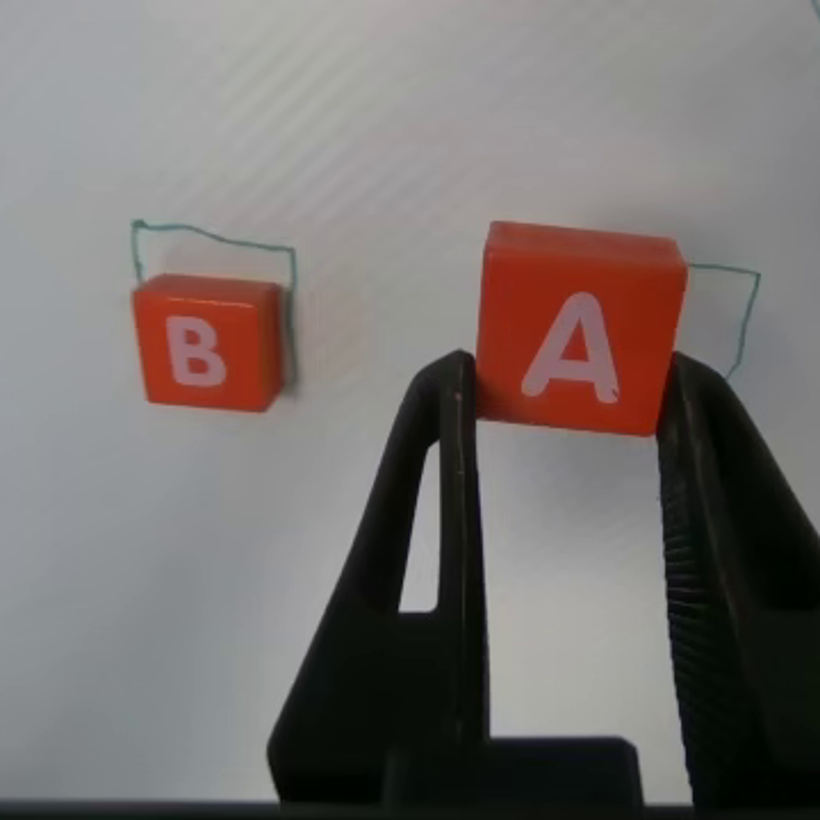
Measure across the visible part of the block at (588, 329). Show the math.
Physical size ≈ 3.0 cm
Opposite edges: (479, 318), (672, 339)
Apparent size = √((672 − 479)² + (339 − 318)²) = 194 px
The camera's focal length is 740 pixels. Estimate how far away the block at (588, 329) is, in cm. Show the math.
Distance from the camera = focal length × physical size ÷ apparent size = 740 × 3.0 ÷ 194 = 11.4 cm
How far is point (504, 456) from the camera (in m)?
0.199
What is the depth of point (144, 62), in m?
0.159
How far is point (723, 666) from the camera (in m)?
0.078
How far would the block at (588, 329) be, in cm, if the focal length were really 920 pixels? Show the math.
Distance from the camera = focal length × physical size ÷ apparent size = 920 × 3.0 ÷ 194 = 14.2 cm
